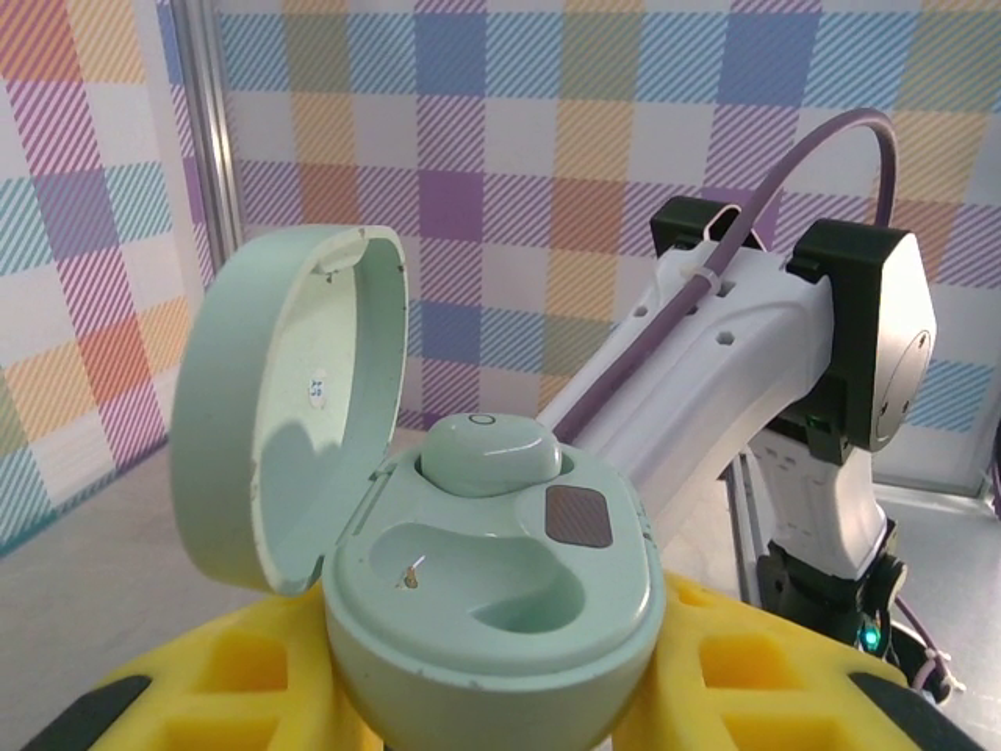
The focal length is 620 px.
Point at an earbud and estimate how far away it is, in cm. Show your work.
Pixel: (474, 454)
Opposite edges: (421, 456), (560, 456)
Size in the image = 560 - 421 = 139 px
True size: about 2.0 cm
Depth = focal length * true size / size in the image = 620 * 2.0 / 139 = 8.9 cm
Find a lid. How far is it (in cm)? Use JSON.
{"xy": [287, 399], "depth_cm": 7.9}
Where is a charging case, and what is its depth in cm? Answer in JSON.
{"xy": [554, 648], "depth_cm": 5.8}
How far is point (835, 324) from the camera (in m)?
0.22
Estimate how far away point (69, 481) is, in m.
0.70
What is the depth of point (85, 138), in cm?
66.7
